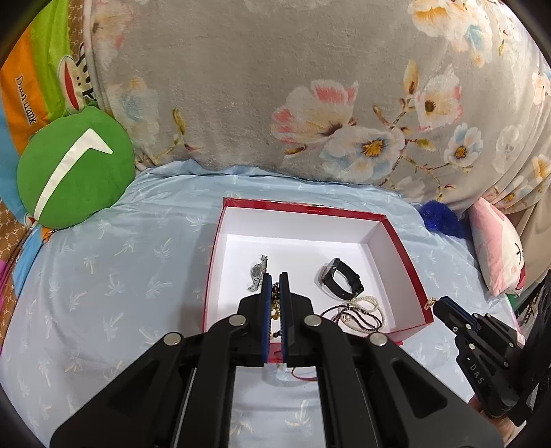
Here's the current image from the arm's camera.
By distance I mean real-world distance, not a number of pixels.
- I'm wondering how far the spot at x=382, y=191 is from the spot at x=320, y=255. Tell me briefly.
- Around 32.1 centimetres, point to point.
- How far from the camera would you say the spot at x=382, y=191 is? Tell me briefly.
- It's roughly 57.1 centimetres from the lens.
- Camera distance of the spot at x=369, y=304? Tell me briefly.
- Somewhere near 34.3 centimetres.
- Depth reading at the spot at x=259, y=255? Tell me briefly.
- Close to 39.4 centimetres.
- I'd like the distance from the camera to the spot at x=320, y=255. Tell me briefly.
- That's 41.6 centimetres.
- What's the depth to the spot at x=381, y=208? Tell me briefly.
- Maybe 52.7 centimetres.
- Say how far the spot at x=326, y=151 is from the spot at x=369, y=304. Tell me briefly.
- 37.0 centimetres or so.
